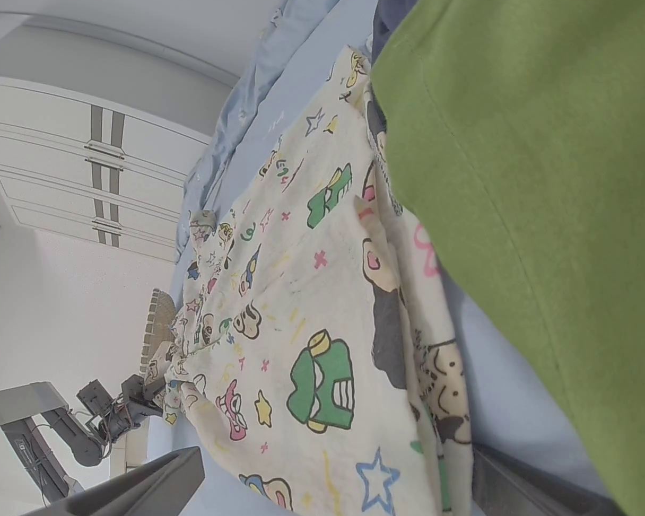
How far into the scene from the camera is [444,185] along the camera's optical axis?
0.189ft

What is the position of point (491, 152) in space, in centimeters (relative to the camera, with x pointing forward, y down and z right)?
(4.6, -2.1, 3.1)

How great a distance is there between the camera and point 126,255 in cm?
223.3

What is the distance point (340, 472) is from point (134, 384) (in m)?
0.502

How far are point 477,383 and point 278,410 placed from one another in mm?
106

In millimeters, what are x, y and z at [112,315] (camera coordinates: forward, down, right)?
(2254, 478, -2077)

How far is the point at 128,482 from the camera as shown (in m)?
0.044

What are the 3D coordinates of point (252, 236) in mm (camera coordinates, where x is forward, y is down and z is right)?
(285, -23, -72)

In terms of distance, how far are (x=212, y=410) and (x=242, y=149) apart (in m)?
0.525

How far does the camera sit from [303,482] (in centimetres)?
9.6

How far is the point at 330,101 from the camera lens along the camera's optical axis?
9.48 inches

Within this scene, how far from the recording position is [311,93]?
0.301 meters

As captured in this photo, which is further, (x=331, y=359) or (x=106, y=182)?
(x=106, y=182)

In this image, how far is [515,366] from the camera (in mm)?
61

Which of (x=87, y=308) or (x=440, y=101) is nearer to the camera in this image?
(x=440, y=101)

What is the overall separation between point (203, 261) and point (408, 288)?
0.433 m

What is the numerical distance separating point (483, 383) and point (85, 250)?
2947mm

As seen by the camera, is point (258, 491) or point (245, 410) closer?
point (258, 491)

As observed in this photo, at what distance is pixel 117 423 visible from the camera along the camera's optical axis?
36.3cm

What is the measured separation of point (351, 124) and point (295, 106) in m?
0.211

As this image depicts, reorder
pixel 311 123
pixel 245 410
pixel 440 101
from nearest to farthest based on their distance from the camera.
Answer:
pixel 440 101, pixel 245 410, pixel 311 123

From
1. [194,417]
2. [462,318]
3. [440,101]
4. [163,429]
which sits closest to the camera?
[440,101]

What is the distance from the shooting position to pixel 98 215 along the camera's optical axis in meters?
1.724
